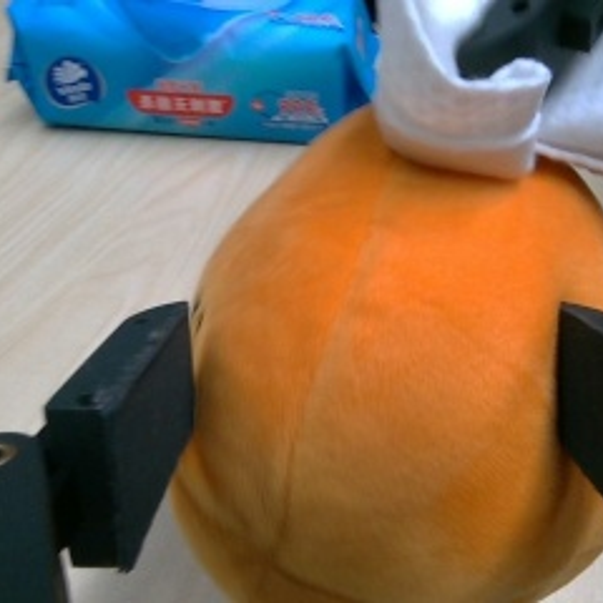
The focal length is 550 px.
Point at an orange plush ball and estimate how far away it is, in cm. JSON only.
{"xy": [378, 483], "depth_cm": 7.6}
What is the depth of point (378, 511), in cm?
7.6
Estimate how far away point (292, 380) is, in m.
0.080
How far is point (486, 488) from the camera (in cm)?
7.8
